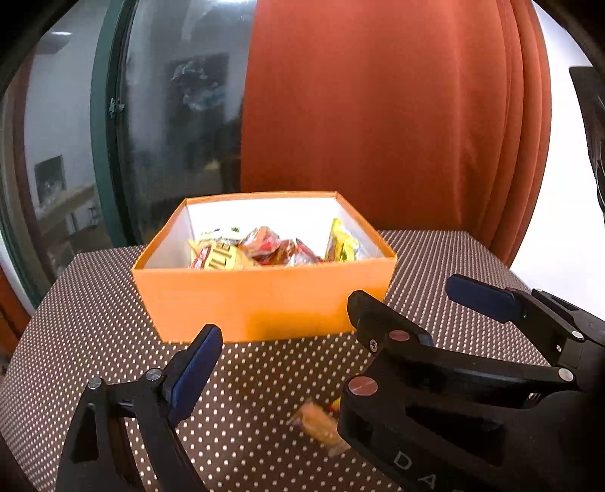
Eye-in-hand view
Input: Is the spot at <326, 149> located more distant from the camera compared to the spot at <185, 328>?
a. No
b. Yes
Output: b
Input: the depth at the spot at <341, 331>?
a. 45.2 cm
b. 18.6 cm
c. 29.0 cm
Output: c
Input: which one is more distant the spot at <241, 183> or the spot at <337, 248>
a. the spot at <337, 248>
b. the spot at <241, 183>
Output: b
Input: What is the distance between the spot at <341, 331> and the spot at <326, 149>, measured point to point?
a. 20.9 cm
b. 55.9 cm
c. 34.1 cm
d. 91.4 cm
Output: c
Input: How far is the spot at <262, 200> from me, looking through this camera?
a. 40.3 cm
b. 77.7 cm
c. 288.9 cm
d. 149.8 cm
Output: a
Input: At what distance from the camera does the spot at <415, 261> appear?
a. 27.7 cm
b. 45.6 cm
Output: b
